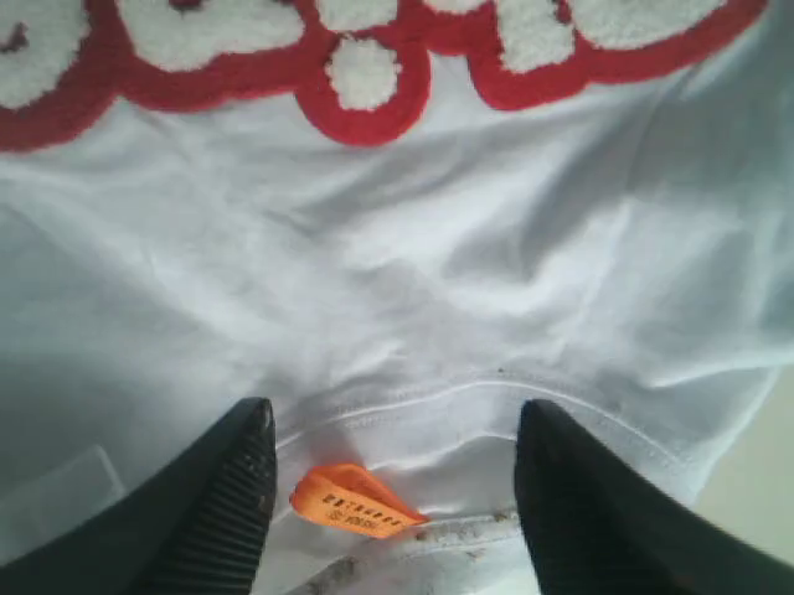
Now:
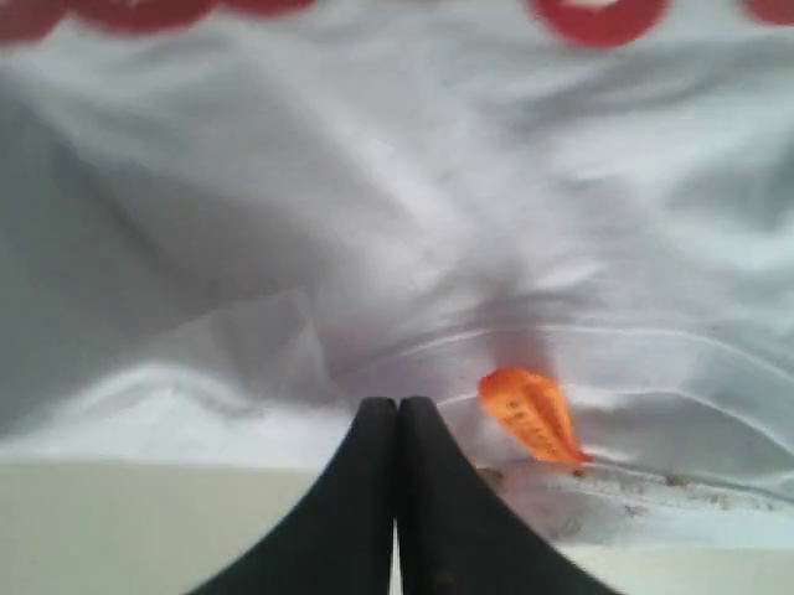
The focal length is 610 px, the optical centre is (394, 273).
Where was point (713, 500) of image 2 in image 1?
hidden
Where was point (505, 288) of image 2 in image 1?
[318, 382]
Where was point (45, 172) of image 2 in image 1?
out of view
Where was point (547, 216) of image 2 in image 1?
[347, 306]
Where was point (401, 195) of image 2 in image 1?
[199, 313]
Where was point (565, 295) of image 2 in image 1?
[377, 374]
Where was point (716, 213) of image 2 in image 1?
[485, 277]
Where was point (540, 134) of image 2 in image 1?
[326, 233]
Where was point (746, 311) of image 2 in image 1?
[523, 353]
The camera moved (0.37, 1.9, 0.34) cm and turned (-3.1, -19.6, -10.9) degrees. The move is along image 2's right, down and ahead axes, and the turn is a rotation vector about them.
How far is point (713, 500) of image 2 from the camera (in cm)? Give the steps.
In image 1: hidden, so can't triangulate
Depth ≈ 19.2 cm
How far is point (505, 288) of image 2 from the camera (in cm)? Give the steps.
In image 1: (318, 382)
Lens distortion: small
Without the rotation = (318, 382) rotated by (3.1, 19.6, 10.9) degrees = (511, 353)
Disparity in y = 353 - 288 = 65 px
Pixels from centre = 353 - 273 = 80 px
Depth = (focal length × move down - pixels from centre × move ahead) / disparity = (610 × 1.9 - 80 × 0.34) / 65 = (1159 - 27.2) / 65 = 1131.8 / 65 = 17.4 cm
